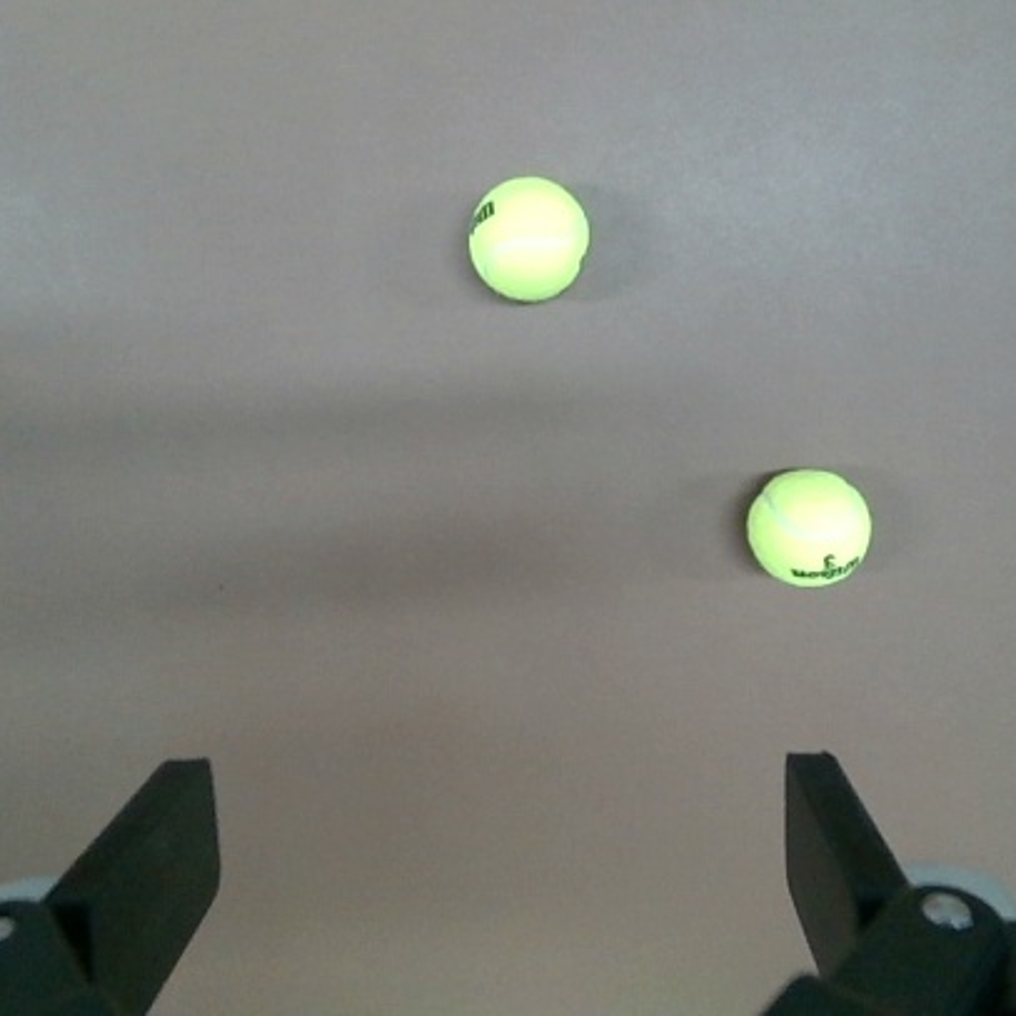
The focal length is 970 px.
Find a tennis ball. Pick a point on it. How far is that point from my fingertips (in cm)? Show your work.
Where the fingertips would meet: at (501, 772), depth ≈ 16.4 cm
Tennis ball: at (527, 228), depth ≈ 51.6 cm
Forward = object depth - fingertip depth = 51.6 - 16.4 = 35.2 cm
Right of the fingertips ≈ -0.9 cm
Down from the fingertips ≈ -16.2 cm
Straight-line distance = √(forward² + right² + down²) = √(35.2² + (-0.9)² + (-16.2)²) = 38.8 cm
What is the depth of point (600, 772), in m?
0.62
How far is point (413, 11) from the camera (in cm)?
55.9
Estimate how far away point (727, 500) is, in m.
0.59
